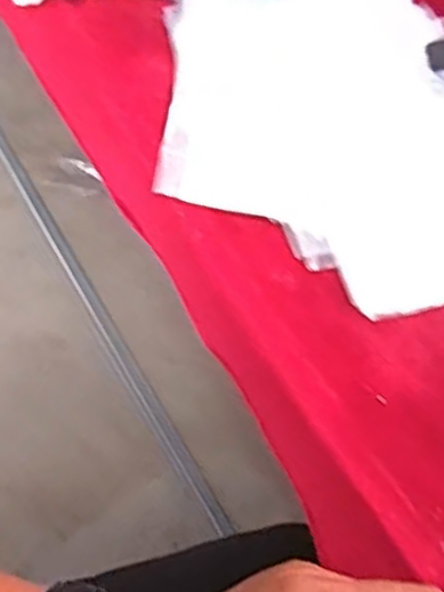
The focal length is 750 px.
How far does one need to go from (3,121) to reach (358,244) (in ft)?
3.240

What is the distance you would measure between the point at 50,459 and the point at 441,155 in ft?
2.448

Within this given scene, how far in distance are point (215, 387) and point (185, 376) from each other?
4.7 cm

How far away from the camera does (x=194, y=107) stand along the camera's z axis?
0.474 m

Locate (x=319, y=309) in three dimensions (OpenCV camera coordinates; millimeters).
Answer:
(54, 7, 428)

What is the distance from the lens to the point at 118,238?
120.0cm

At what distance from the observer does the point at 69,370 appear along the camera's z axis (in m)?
1.058

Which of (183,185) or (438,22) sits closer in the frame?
(183,185)

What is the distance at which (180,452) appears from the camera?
1.063m

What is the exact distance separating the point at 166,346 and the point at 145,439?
148 mm

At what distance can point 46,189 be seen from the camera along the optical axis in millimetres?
1225

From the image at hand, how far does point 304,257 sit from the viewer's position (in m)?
0.441

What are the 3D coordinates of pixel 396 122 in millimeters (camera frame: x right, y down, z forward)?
(112, -112, 484)

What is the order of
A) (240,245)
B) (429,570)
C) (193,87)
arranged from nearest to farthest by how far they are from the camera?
(429,570), (240,245), (193,87)

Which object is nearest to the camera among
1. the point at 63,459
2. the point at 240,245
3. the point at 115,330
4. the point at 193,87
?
the point at 240,245

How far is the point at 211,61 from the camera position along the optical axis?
48.8 centimetres

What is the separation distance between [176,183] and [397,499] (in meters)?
0.214

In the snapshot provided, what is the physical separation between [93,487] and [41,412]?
12.6cm

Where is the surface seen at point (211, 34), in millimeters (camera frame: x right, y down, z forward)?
(-7, -177, 496)

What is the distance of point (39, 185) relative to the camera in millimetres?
1223

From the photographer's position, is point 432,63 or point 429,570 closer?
point 429,570

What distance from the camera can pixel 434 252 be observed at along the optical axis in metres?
0.450
